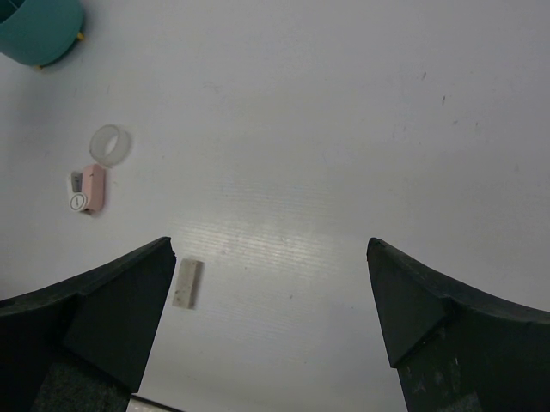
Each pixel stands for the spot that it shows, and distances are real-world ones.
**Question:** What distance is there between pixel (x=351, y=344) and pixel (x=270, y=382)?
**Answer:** Around 90 millimeters.

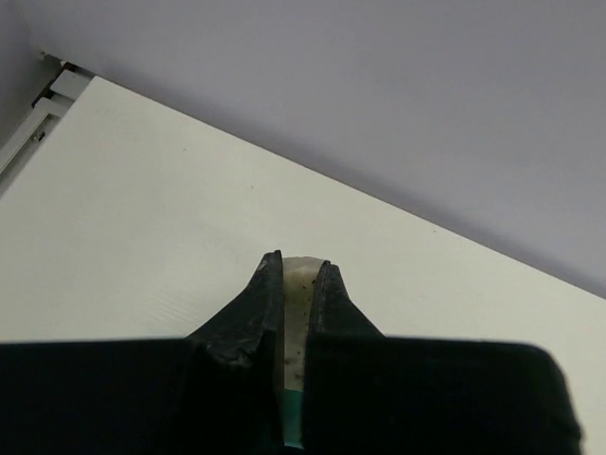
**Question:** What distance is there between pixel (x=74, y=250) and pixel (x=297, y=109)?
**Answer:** Around 167 millimeters.

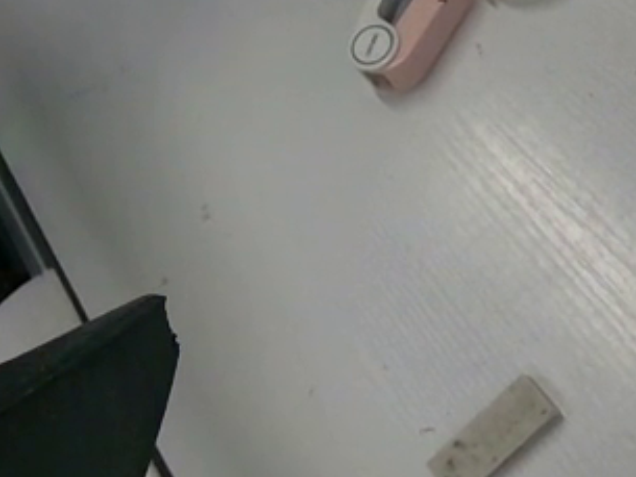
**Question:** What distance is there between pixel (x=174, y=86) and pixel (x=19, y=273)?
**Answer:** Around 132 millimeters.

